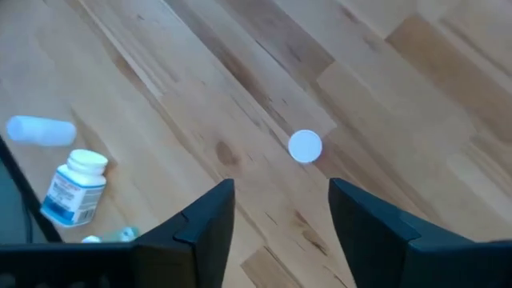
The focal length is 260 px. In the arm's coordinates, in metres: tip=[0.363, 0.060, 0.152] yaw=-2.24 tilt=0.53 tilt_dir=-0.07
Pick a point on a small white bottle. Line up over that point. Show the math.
Small white bottle: at (305, 147)
Spot straight below the gripper: (321, 174)
Gap right in the picture ≈ -0.007 m
Gap up in the picture ≈ 0.024 m
Picture right, in the arm's axes = (cos(yaw), sin(yaw)) = (cos(-2.24), sin(-2.24)) = (-0.620, -0.784)
Picture up, in the arm's axes = (-sin(yaw), cos(yaw)) = (0.784, -0.620)
Move = gap right × picture right + gap up × picture up = -0.007 × (-0.620, -0.784) + 0.024 × (0.784, -0.620) = (0.023, -0.009) m
New position = tip + move = (0.363, 0.060) + (0.023, -0.009) = (0.386, 0.051) m
Length of the move = √(0.023² + (-0.009)²) = 0.025 m
Lined up before the move (within 0.02 m)? 0.025 ≥ 0.02, so no
